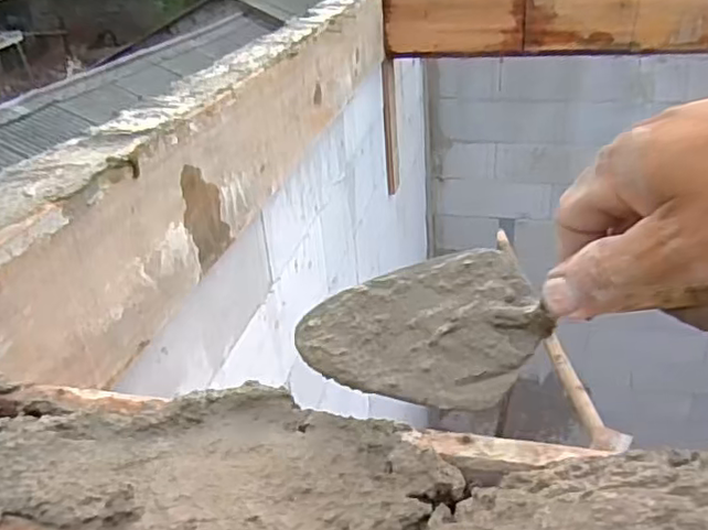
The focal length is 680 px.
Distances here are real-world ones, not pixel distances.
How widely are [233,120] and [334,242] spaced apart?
0.67 meters

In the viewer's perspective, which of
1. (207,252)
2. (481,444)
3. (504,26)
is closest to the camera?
(481,444)

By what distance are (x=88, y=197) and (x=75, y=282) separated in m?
0.08

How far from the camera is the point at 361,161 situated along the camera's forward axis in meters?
1.88

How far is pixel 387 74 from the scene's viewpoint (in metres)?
2.13

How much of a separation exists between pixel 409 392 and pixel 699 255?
16.2 cm

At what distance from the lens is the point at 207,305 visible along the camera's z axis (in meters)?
0.93

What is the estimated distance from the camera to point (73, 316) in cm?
62.8

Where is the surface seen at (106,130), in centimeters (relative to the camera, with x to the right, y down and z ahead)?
(-28.2, -15.4, 79.2)

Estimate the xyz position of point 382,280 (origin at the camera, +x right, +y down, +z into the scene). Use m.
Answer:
(0.016, 0.009, 0.383)

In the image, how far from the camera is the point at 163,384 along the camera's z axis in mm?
837

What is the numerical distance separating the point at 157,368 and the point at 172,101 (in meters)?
0.37

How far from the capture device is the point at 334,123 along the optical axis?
157.6 centimetres

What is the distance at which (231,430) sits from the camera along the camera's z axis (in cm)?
34.4

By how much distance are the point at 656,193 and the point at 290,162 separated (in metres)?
1.05

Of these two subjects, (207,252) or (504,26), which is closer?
(207,252)

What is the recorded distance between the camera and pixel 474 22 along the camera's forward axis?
1972 millimetres

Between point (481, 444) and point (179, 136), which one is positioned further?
point (179, 136)

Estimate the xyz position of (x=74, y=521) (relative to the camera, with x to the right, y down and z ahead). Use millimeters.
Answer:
(-114, 105, 283)

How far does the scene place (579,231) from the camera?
0.28 metres

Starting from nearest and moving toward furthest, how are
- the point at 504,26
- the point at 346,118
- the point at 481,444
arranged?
the point at 481,444, the point at 346,118, the point at 504,26

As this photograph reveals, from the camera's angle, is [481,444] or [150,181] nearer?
[481,444]

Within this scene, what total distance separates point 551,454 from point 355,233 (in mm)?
1546
